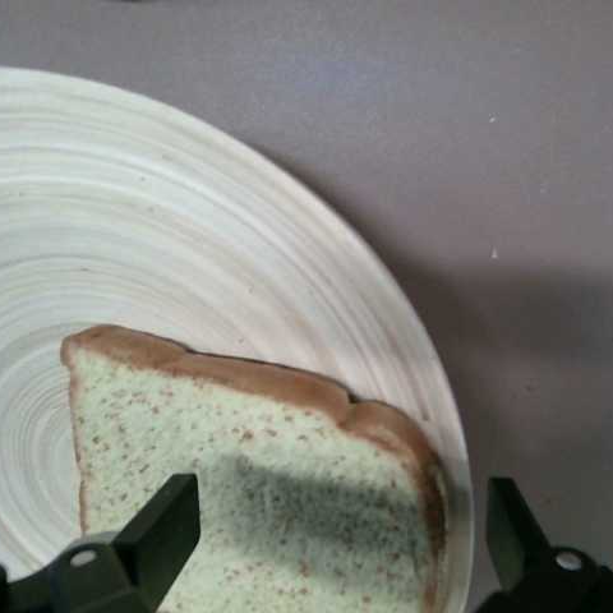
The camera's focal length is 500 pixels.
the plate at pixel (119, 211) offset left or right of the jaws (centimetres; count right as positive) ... -8
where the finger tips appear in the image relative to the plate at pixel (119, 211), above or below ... below
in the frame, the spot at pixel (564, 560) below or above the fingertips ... below
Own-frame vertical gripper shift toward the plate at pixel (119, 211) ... up
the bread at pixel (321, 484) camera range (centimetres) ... 16
